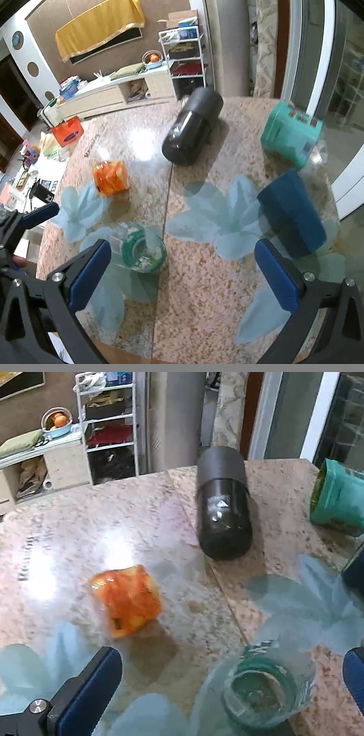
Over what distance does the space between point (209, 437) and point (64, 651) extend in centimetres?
176.1

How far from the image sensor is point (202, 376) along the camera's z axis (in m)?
1.360

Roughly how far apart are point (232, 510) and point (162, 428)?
1.414 m

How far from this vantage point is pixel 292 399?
4.281 feet

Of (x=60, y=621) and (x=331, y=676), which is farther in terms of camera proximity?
(x=60, y=621)

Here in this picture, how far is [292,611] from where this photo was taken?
0.282 metres

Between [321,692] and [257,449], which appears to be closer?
[321,692]

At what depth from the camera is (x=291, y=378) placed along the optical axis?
120.2 cm

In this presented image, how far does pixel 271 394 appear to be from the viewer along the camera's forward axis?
4.236ft

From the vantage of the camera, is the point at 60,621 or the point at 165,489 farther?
the point at 165,489

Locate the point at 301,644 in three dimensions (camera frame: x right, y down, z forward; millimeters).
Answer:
(127, 98, 254)

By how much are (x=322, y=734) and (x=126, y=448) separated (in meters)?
1.794

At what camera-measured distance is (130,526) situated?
385 millimetres

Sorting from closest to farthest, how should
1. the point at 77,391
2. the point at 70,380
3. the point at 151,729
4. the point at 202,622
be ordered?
the point at 151,729 < the point at 202,622 < the point at 77,391 < the point at 70,380

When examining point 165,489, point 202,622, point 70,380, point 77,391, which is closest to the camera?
point 202,622

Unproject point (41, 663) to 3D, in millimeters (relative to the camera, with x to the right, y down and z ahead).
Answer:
(-161, 113, 246)

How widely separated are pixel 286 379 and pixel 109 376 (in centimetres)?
100.2

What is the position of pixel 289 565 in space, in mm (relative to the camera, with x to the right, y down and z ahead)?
(142, 15, 330)

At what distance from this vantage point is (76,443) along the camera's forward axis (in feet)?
4.801

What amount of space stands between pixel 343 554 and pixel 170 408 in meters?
1.416

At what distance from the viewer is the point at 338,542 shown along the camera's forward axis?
0.362m

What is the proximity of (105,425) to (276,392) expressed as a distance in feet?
3.677

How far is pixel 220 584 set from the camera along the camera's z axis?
0.313 metres
